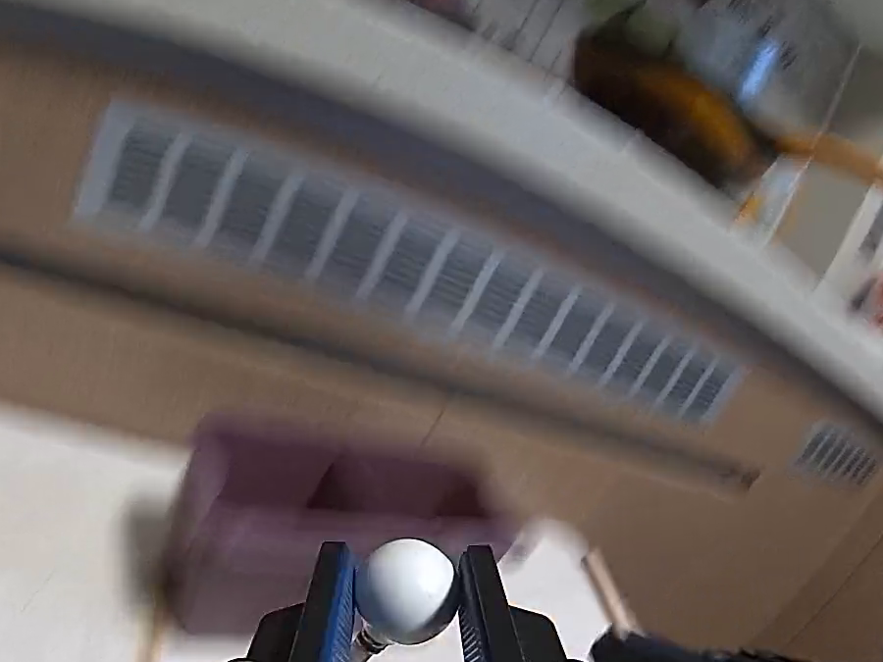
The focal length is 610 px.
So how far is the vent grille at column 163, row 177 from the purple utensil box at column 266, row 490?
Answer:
approx. 20.1 centimeters
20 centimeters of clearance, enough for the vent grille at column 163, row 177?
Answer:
yes
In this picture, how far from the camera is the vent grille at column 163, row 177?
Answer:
approx. 33.0 centimeters
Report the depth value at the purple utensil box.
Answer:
approx. 34.6 centimeters
